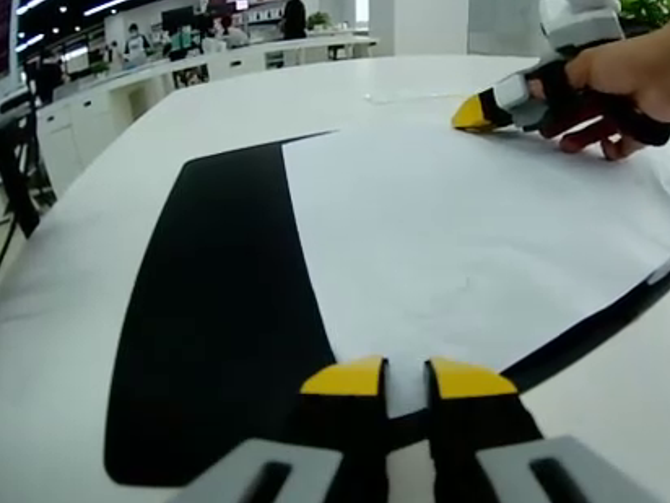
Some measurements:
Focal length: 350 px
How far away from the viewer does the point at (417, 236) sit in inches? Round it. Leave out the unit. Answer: 7
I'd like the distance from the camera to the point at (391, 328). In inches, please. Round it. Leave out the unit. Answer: 6
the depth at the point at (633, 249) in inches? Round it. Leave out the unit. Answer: 5
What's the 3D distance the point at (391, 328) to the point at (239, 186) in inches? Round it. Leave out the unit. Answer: 7
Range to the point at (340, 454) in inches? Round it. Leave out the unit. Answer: 3
